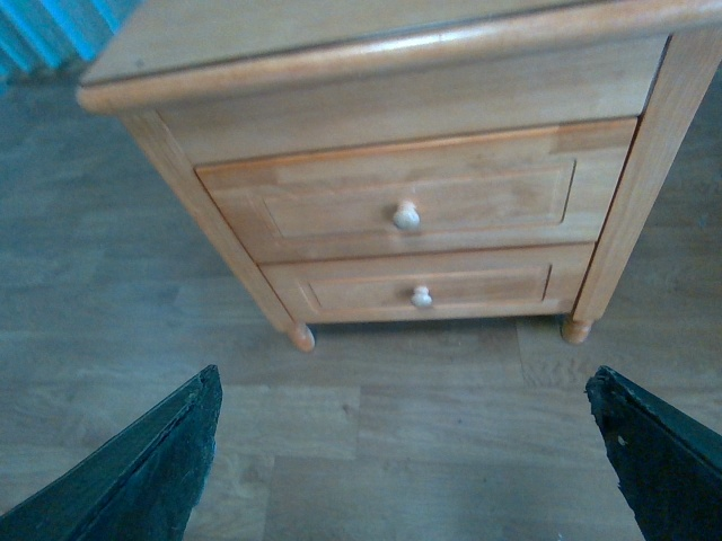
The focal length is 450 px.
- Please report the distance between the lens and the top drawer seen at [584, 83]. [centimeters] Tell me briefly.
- Close to 31.5 centimeters.
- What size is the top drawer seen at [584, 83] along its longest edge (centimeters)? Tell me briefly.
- It measures roughly 36.7 centimeters.
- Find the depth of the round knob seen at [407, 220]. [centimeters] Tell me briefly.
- Estimated at 41.8 centimeters.
